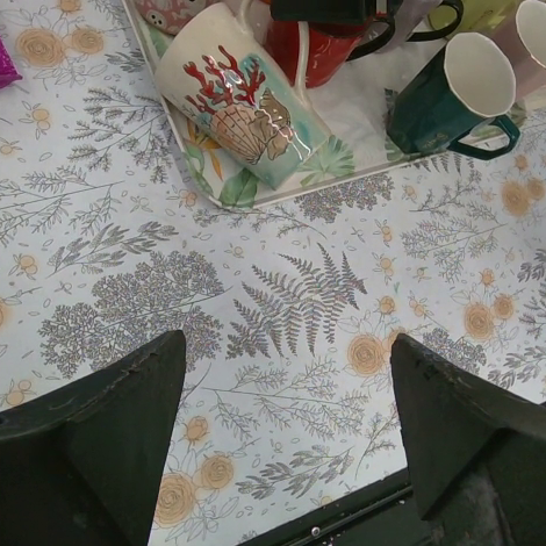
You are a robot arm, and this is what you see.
If someone who confuses left with right were asked to point at the object on the left here, which would they point at, the mug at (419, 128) or the handle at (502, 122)? the handle
Is the gripper's right side, from the camera's view, the side facing the handle? yes
Drag the mug horizontally toward the nearest side edge of the frame. Which of its sides is at the front, right or left? right
